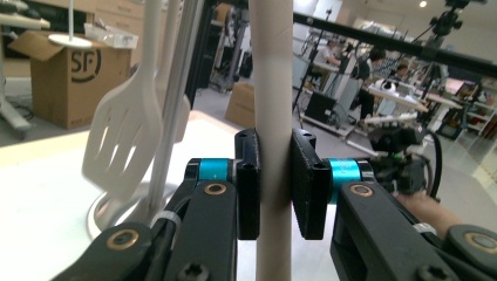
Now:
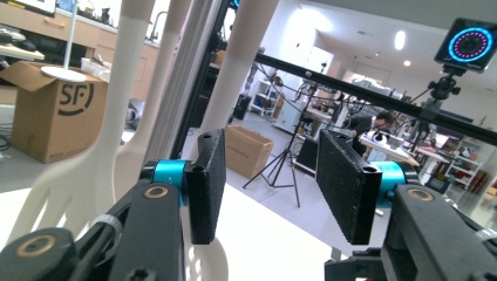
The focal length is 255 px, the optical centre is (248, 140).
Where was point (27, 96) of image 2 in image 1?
[40, 66]
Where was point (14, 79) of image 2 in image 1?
[25, 49]
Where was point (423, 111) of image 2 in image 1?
[424, 50]
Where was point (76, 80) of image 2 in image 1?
[83, 46]
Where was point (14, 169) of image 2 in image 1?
[42, 135]
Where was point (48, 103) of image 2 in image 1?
[61, 72]
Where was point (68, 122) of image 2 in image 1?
[82, 89]
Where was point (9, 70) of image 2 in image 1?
[19, 41]
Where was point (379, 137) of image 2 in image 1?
[387, 85]
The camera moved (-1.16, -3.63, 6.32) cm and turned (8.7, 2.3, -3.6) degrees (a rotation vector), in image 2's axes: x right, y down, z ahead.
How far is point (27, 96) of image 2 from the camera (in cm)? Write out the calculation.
Match in image 1: (40, 66)
Lens distortion: small
With the camera's turn undone = (40, 66) rotated by (-8.7, -2.3, 3.6) degrees = (34, 92)
Disparity in x = 34 - 27 = 7 px, too small to triangulate
Depth ≈ 140.4 cm
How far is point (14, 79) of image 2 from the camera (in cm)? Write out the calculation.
Match in image 1: (25, 49)
Lens distortion: small
With the camera's turn undone = (25, 49) rotated by (-8.7, -2.3, 3.6) degrees = (22, 75)
Disparity in x = 22 - 14 = 8 px, too small to triangulate
Depth ≈ 132.1 cm
